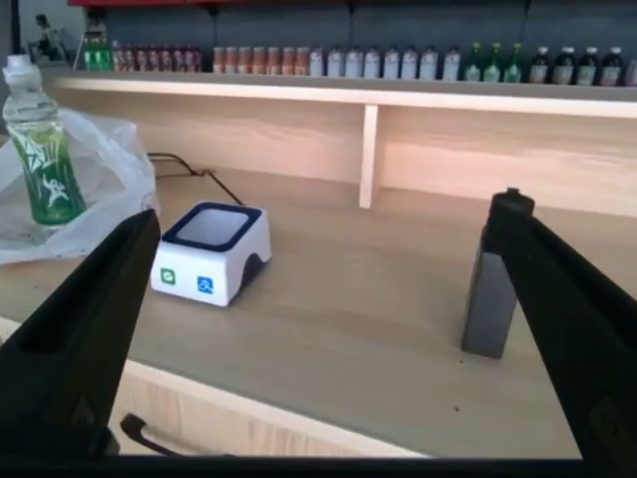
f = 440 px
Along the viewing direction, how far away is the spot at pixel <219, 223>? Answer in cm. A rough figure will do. Roughly 48cm from the viewpoint.
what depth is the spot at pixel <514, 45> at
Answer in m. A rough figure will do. About 2.06m.
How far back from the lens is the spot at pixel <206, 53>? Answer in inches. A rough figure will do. The spot at pixel <206, 53> sits about 97in away.
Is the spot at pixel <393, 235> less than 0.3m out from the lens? no
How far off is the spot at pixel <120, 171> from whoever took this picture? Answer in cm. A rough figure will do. Maybe 64cm.
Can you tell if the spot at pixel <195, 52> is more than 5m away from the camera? no
